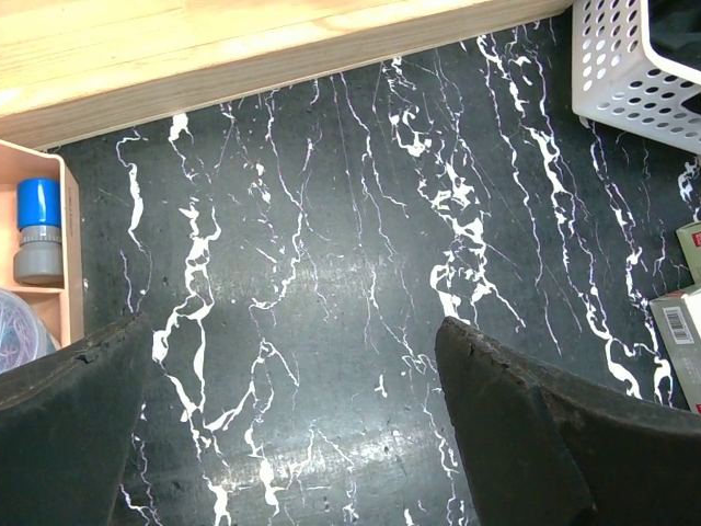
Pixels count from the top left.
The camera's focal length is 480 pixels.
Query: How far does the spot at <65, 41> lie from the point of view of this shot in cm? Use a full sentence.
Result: The image puts the spot at <65, 41> at a depth of 31.7cm.
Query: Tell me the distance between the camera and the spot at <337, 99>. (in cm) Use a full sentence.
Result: Seen from the camera, the spot at <337, 99> lies at a depth of 38.7cm.
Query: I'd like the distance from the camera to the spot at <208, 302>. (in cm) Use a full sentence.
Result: The spot at <208, 302> appears at a camera distance of 32.1cm.
